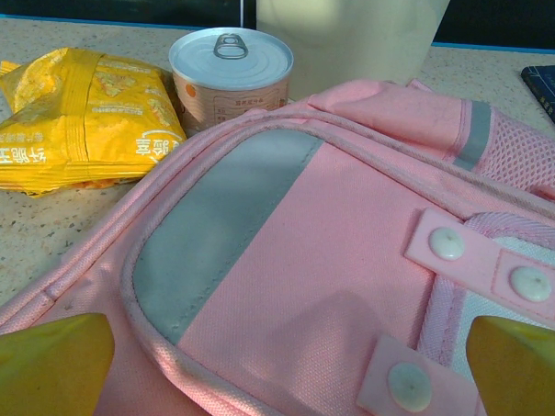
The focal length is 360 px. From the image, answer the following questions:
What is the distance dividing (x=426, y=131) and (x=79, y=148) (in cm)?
18.5

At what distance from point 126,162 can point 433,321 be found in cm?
16.5

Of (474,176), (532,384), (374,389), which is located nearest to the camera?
(532,384)

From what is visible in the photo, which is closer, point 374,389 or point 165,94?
point 374,389

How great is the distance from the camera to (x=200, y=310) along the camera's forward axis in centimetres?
11.9

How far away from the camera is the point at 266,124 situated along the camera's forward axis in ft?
0.58

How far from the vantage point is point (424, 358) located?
4.47 inches

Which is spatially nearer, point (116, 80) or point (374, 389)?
point (374, 389)

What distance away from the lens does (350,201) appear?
15.3cm

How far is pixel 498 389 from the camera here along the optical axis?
0.263ft

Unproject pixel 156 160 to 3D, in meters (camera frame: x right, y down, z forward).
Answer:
(-0.065, -0.026, 0.193)

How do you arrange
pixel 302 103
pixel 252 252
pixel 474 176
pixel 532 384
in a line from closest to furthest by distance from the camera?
pixel 532 384, pixel 252 252, pixel 474 176, pixel 302 103

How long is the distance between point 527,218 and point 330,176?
0.290 feet

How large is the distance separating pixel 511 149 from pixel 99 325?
20.4 centimetres

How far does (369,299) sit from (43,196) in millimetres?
196

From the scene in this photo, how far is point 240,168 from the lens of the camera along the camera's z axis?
155 millimetres

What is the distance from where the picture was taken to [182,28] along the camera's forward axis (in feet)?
1.33

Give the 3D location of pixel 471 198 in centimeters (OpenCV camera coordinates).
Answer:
(8.8, -0.4, 15.9)

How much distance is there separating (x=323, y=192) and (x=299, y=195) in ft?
0.04

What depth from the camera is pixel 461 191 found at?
6.35 inches

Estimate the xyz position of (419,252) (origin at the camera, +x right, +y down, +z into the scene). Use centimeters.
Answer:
(5.6, 1.8, 13.9)

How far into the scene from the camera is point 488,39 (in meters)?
0.44

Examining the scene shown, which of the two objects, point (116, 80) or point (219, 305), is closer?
point (219, 305)
